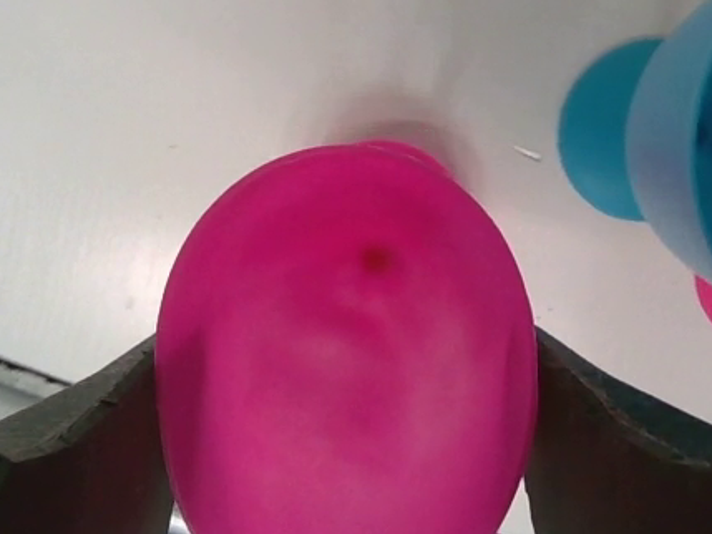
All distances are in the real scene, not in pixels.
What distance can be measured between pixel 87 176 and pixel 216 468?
0.752ft

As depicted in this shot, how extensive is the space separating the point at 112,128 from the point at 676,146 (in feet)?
0.838

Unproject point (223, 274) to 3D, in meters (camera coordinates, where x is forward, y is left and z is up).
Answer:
(0.122, 0.025, -0.001)

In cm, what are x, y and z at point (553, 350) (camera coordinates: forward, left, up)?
(12.0, -3.7, -1.6)

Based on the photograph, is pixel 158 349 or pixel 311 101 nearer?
pixel 158 349

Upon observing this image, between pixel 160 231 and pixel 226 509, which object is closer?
pixel 226 509

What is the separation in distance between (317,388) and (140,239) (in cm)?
21.6

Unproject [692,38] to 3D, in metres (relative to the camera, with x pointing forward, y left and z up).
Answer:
(0.128, -0.067, 0.046)

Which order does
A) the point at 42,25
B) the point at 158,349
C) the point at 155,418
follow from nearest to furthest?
the point at 155,418
the point at 158,349
the point at 42,25

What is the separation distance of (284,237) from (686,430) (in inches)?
2.88

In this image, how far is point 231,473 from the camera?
122mm

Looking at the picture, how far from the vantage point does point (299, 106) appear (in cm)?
28.8

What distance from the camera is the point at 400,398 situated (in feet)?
0.400

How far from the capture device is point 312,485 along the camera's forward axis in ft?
0.405

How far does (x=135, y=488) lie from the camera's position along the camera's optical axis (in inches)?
3.49

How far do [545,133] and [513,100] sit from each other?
2.0 centimetres

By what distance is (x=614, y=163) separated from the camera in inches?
10.68

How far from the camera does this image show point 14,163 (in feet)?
1.031

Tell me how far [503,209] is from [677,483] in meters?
0.228

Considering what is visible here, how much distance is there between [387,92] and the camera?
28.1cm

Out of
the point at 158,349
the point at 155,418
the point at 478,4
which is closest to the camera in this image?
the point at 155,418

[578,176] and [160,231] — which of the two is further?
[160,231]

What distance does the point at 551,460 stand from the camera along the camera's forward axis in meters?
0.099
